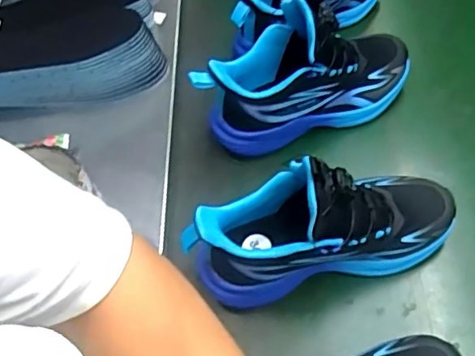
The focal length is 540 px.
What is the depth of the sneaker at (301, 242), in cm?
47.1
